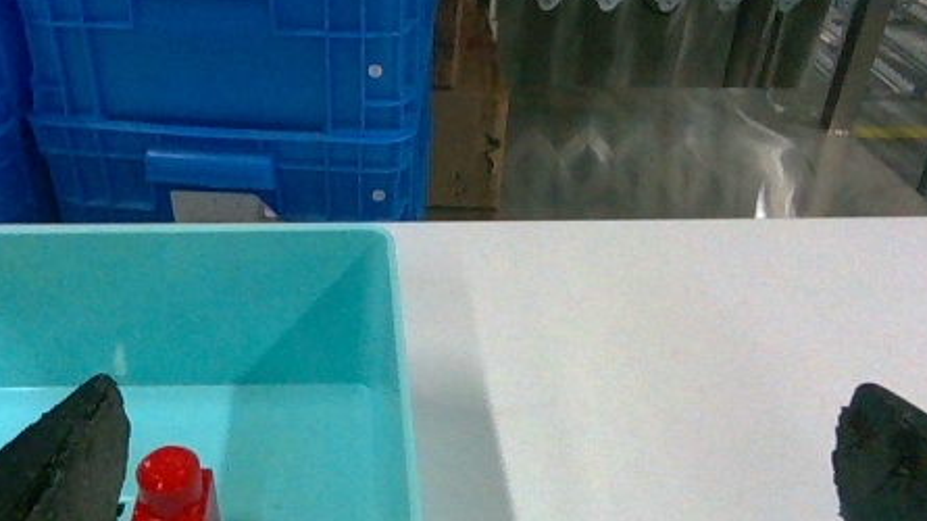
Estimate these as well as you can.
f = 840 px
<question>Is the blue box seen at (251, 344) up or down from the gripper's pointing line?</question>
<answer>The gripper should go down.</answer>
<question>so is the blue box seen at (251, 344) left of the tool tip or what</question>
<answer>Yep</answer>
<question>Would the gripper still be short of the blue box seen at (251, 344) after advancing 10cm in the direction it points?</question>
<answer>Yep</answer>
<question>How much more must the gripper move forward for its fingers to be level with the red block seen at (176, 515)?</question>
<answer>Something like 15.4cm.</answer>
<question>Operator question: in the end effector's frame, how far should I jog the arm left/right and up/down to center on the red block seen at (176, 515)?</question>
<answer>Shift 8.7cm left and 20.9cm down.</answer>
